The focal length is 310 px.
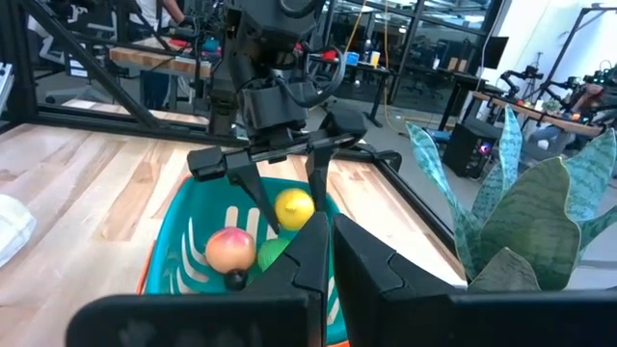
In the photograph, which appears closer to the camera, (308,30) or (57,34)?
(308,30)

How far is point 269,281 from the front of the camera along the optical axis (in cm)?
6.3

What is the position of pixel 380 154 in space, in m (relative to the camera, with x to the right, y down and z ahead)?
(0.224, -0.055, 0.925)

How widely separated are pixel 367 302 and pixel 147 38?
7.053 feet

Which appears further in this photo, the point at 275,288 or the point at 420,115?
the point at 420,115

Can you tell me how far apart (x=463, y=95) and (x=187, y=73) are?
333.1 centimetres

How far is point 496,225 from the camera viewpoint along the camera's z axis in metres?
0.25

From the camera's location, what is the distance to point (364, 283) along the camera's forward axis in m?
0.07

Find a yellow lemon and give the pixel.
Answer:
[293, 208]

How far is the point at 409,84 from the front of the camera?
462.2 cm

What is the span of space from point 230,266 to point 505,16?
5.12 meters

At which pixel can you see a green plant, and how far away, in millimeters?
[522,212], 229 millimeters

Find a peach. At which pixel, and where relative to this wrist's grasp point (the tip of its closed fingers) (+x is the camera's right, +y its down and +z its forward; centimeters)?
(229, 252), offset (-10.3, 7.9, 28.3)

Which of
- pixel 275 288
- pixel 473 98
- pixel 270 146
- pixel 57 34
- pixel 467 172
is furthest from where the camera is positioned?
pixel 473 98

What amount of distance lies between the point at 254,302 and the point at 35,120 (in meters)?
0.92

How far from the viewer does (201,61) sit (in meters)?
1.60

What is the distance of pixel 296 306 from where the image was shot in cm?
3.6

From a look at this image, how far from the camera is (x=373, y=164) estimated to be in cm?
91.7

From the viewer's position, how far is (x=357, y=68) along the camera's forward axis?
3.65m

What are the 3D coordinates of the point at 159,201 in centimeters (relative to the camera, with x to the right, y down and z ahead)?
(-25.4, 5.0, 55.3)
